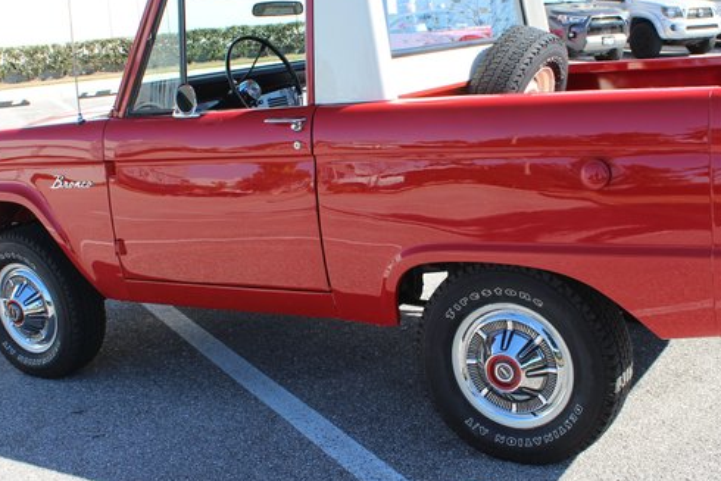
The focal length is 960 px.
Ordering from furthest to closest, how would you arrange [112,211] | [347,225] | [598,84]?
[598,84] > [112,211] > [347,225]

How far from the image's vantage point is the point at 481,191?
3360 millimetres

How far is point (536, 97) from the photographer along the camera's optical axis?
324 centimetres

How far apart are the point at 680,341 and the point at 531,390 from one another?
1.46 meters

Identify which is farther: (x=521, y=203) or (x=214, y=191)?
(x=214, y=191)

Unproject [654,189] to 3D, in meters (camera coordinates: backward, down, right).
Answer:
(-3.05, -0.17, 0.94)

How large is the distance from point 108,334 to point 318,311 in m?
1.94

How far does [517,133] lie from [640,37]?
19.0 meters

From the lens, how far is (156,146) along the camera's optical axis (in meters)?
4.13

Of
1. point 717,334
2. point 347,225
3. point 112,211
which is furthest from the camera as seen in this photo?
point 112,211

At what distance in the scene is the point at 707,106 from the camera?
292 cm

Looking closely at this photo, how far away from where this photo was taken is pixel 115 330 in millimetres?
5538

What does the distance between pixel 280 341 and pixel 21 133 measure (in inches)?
65.1

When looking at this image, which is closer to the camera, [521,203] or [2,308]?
[521,203]

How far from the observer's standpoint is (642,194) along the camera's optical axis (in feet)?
10.1

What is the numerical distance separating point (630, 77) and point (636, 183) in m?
2.10

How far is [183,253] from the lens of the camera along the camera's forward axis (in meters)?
4.24

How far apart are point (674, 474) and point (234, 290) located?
1939 millimetres

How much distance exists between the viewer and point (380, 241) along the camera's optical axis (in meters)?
3.64

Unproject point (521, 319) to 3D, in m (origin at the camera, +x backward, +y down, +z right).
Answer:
(-3.44, 0.29, 0.58)

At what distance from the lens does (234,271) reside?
4.13 meters

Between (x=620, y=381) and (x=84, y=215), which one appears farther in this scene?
(x=84, y=215)

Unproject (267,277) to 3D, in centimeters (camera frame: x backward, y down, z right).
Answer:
(-405, 15, -39)
